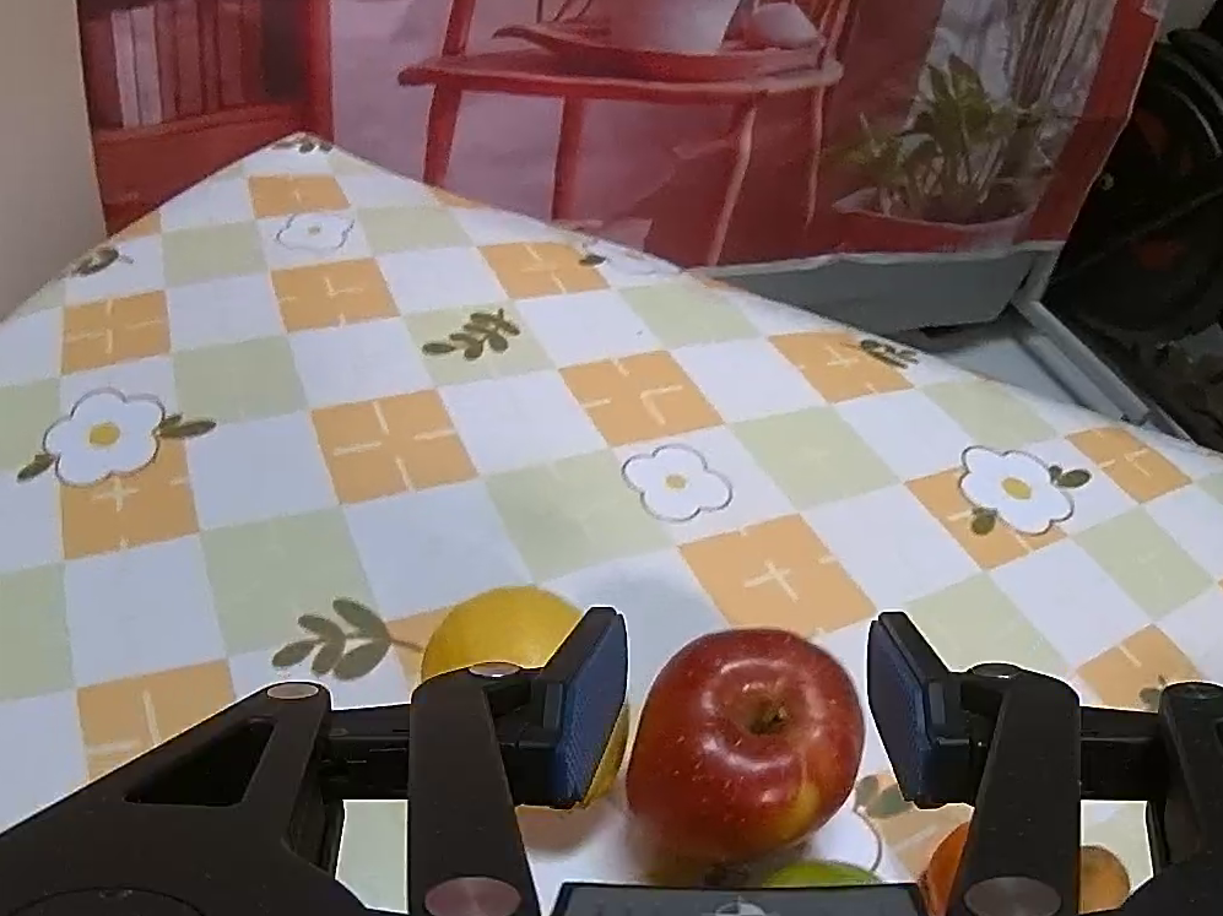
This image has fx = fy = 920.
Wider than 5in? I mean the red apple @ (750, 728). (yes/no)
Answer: No
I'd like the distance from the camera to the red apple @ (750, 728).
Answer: Depth: 22.4cm.
